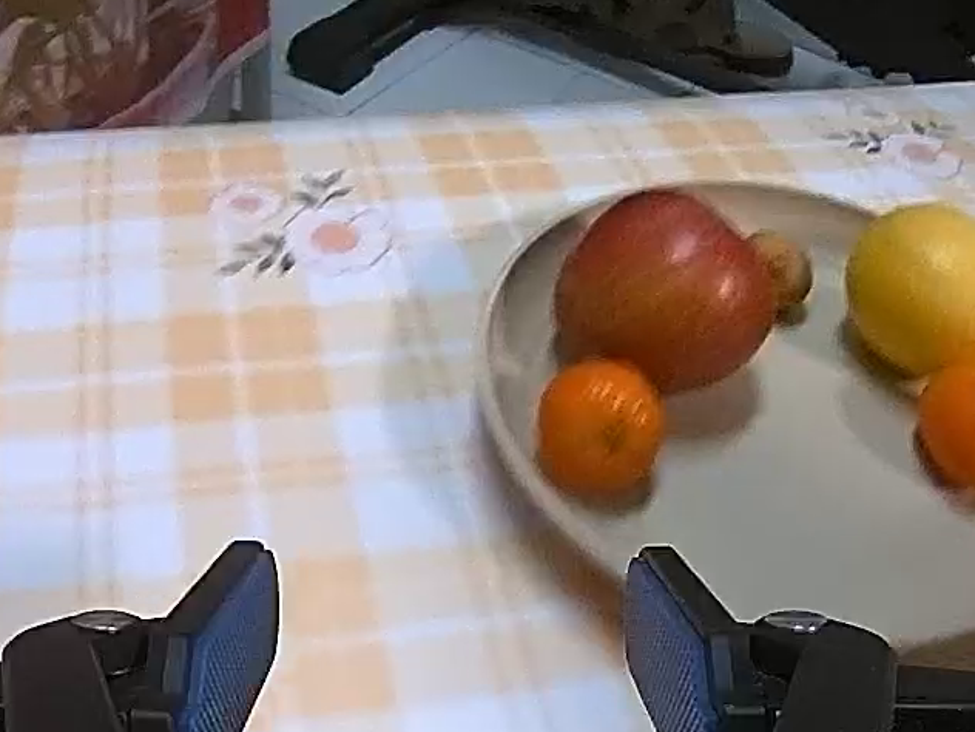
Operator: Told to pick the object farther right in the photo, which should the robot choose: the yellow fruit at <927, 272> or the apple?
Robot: the yellow fruit
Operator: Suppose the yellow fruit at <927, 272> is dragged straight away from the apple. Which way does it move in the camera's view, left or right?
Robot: right
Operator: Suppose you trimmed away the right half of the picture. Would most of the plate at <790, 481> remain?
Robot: no
